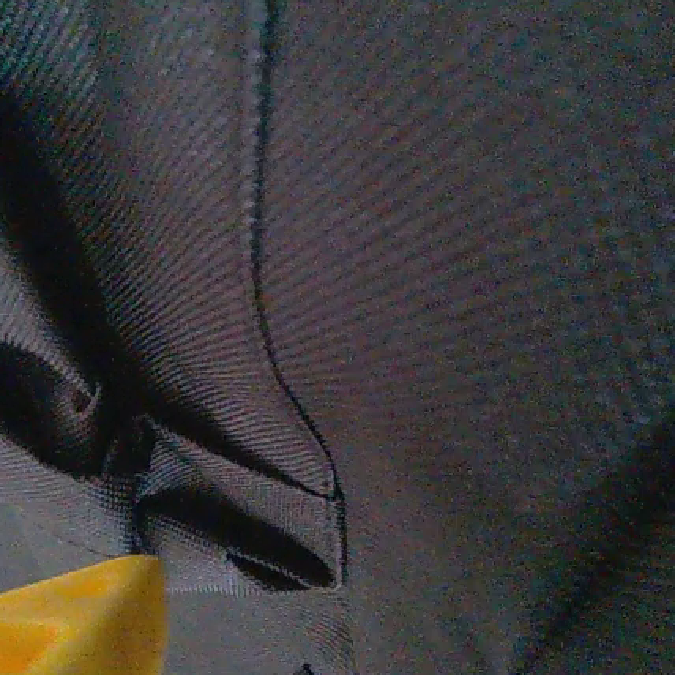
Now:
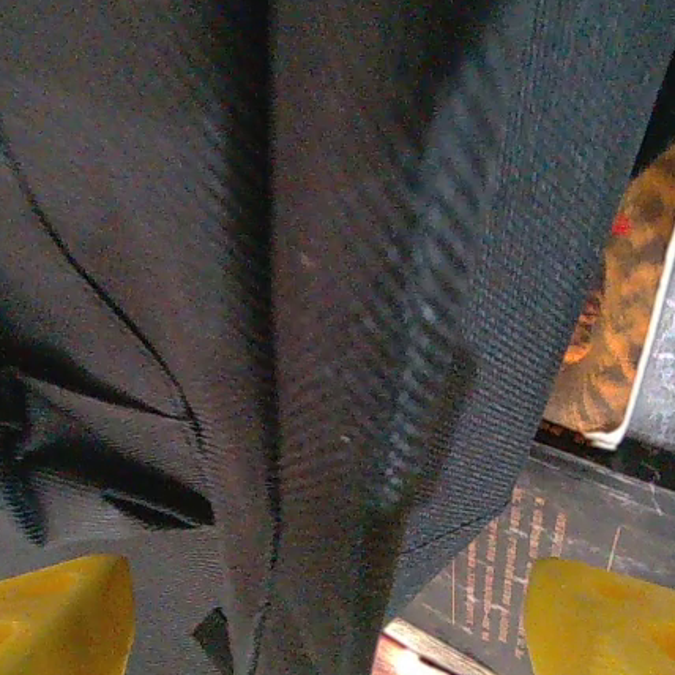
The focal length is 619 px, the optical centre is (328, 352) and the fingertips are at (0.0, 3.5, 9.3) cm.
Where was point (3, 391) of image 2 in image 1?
[134, 438]
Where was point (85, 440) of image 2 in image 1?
[209, 492]
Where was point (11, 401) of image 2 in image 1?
[141, 449]
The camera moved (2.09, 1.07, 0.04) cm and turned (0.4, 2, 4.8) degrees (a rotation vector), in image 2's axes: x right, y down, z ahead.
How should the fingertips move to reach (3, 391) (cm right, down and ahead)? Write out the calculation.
In image 1: (134, 438)
Lens distortion: small
Without the rotation = (134, 438) rotated by (-0.4, -2, -4.8) degrees = (118, 460)
Parallax in x = 118 − 3 = 115 px
Pixels from centre = 118 − 328 = -210 px
Depth = (focal length × move right − pixels from centre × move ahead) / parallax = (619 × 2.09 − (-210) × 0.04) / 115 = (1293.71 − (-8.4)) / 115 = 1302.11 / 115 = 11.3 cm
Right of the camera = (x − centre x) × depth / focal length = (3 − 328) × 11.3 / 619 = -5.9 cm
Down from the camera = (y − centre y) × depth / focal length = (391 − 352) × 11.3 / 619 = 0.7 cm
Offset = (right, down, depth) − fingertips = (-5.9, 0.7, 11.3) − (0.0, 3.5, 9.3) = (-5.9, -2.8, 2.0) cm
Would the fingertips close on that exact spot? no
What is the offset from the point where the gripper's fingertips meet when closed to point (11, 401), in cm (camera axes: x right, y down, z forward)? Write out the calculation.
In image 1: (141, 449)
Lens distortion: small
Without the rotation = (141, 449) rotated by (-0.4, -2, -4.8) degrees = (126, 471)
Parallax in x = 126 − 11 = 115 px
Pixels from centre = 126 − 328 = -202 px
Depth = (focal length × move right − pixels from centre × move ahead) / parallax = (619 × 2.09 − (-202) × 0.04) / 115 = (1293.71 − (-8.08)) / 115 = 1301.79 / 115 = 11.3 cm
Right of the camera = (x − centre x) × depth / focal length = (11 − 328) × 11.3 / 619 = -5.8 cm
Down from the camera = (y − centre y) × depth / focal length = (401 − 352) × 11.3 / 619 = 0.9 cm
Offset = (right, down, depth) − fingertips = (-5.8, 0.9, 11.3) − (0.0, 3.5, 9.3) = (-5.8, -2.6, 2.0) cm
Would the fingertips close on that exact spot? no
